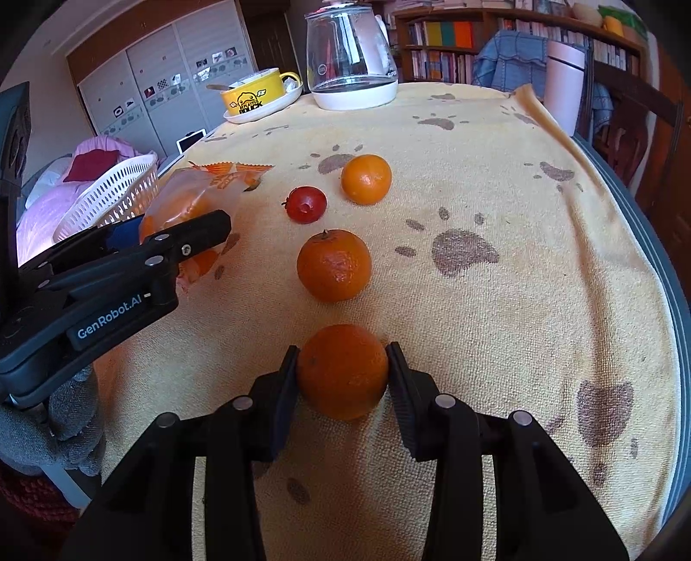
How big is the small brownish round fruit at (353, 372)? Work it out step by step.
True span ≈ 3.4 cm
Opposite edges: (296, 372), (387, 372)
Apparent span = 387 − 296 = 91 px
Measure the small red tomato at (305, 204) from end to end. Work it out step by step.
True span ≈ 3.0 cm
Opposite edges: (291, 219), (320, 190)
Apparent span = √((320 − 291)² + (219 − 190)²) = 41 px
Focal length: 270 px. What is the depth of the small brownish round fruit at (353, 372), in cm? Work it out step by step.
Distance = focal length × true span / apparent span = 270 × 3.4 / 91 = 10.1 cm
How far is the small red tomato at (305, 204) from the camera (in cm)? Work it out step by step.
Distance = focal length × true span / apparent span = 270 × 3.0 / 41 = 19.8 cm
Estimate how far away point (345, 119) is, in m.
0.327
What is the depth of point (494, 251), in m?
0.151
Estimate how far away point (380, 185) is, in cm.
17.9
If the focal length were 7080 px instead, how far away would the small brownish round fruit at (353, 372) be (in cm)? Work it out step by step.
Distance = focal length × true span / apparent span = 7080 × 3.4 / 91 = 264.5 cm
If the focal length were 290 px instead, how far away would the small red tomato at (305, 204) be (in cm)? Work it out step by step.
Distance = focal length × true span / apparent span = 290 × 3.0 / 41 = 21.2 cm
